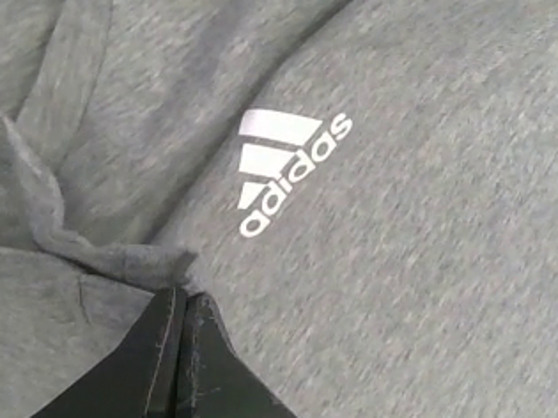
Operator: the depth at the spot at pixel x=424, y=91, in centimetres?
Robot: It's about 26.4 centimetres away.
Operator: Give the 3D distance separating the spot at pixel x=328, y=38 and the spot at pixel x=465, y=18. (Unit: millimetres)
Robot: It's about 51 millimetres.
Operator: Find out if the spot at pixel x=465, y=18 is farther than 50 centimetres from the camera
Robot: No
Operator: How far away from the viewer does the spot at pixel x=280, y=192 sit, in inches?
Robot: Estimated at 9.5 inches.
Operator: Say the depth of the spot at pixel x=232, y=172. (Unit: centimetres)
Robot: That's 23.2 centimetres.
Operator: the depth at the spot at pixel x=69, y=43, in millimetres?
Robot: Its depth is about 215 millimetres.
